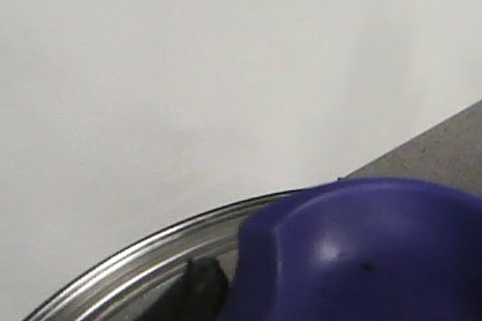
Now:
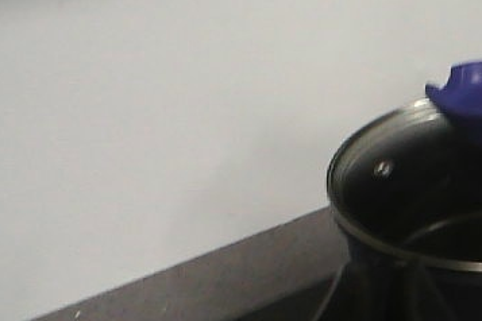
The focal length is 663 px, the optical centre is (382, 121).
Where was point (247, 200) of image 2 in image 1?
out of view
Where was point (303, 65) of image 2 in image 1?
out of view
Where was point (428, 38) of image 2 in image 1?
[194, 79]
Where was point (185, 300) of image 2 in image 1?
out of view
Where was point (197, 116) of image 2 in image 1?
out of view
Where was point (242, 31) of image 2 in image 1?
out of view
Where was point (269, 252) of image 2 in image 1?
out of view
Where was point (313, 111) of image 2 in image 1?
out of view
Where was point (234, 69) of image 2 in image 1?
out of view
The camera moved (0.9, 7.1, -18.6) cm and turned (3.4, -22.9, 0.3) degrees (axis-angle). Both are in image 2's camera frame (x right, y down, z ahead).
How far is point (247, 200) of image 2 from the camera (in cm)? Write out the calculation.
Same point in image 1: out of view, so can't triangulate
Estimated depth ~ 55.0 cm
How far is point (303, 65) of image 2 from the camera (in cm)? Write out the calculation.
Same point in image 1: out of view, so can't triangulate
Estimated depth ~ 52.7 cm
